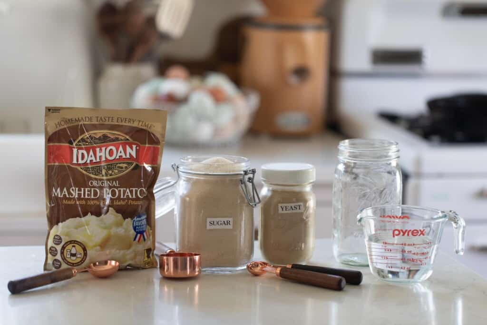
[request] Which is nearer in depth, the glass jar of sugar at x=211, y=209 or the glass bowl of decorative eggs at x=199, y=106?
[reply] the glass jar of sugar
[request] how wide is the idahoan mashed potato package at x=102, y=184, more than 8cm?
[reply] yes
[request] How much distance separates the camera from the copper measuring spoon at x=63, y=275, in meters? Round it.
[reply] 1.31m
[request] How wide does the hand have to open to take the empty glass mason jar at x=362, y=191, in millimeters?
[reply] 97mm
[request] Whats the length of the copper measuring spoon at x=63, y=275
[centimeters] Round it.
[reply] 15cm
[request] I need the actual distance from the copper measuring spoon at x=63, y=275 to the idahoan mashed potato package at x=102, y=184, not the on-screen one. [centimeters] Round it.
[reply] 13cm
